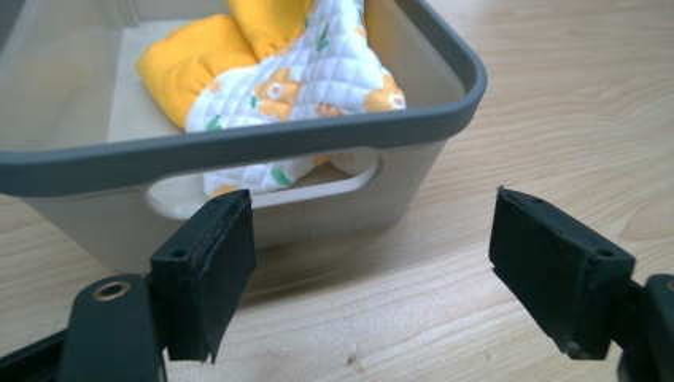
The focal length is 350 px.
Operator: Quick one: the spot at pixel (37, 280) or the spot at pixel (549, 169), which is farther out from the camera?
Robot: the spot at pixel (549, 169)
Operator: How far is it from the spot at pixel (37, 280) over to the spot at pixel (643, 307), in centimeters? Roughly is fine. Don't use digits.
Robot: twenty-two centimetres
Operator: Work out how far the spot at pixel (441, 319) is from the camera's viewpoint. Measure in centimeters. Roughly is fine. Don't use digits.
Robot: seventeen centimetres
